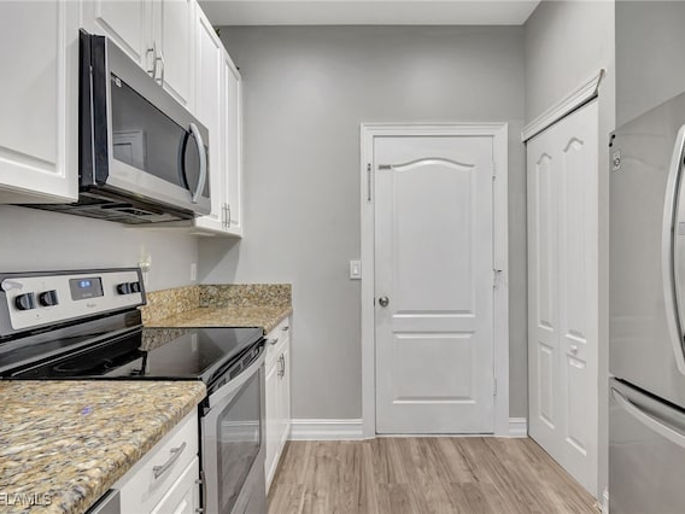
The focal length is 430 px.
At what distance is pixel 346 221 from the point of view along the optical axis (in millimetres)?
2948

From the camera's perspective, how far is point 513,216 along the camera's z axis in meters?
2.90

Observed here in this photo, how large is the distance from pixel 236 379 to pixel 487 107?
246 centimetres

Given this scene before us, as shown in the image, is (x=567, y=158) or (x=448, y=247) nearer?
(x=567, y=158)

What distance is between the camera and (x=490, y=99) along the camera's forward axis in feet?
9.55

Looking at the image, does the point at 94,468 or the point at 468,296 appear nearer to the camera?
the point at 94,468

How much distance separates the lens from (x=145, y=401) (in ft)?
3.15

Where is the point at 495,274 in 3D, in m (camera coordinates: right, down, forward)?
(1.04, 0.12, 2.90)

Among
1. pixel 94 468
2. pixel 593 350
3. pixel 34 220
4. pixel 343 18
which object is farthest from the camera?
pixel 343 18

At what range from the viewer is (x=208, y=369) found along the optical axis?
47.3 inches

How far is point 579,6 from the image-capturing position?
2.15 m

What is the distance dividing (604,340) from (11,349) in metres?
2.23

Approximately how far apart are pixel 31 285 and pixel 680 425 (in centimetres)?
197

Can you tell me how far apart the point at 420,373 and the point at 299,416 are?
2.86 feet

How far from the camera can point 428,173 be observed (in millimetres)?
2912

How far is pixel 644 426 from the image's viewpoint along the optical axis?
141 cm

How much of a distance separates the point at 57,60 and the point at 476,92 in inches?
100

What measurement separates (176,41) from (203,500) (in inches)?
66.1

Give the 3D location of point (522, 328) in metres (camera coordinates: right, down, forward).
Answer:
(1.22, 0.49, 2.88)

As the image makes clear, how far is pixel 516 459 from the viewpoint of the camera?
100 inches

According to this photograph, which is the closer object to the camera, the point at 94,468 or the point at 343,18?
the point at 94,468

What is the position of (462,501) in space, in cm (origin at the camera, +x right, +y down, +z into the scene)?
(60, 121, 212)

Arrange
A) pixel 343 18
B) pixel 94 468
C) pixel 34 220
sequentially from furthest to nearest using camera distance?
pixel 343 18, pixel 34 220, pixel 94 468
